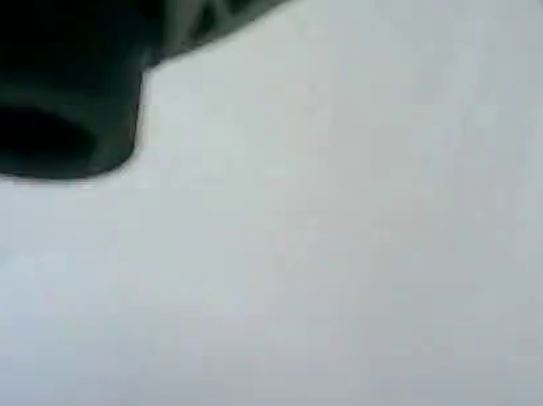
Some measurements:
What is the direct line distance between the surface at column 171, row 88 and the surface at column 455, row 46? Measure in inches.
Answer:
3.7 in
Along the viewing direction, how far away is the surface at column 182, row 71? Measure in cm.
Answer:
20.2 cm
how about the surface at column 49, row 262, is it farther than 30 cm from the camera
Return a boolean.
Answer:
False
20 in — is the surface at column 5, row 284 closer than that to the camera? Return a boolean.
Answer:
True
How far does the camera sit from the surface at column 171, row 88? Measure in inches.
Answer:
8.0 in
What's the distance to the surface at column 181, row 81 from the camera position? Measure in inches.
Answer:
8.0 in
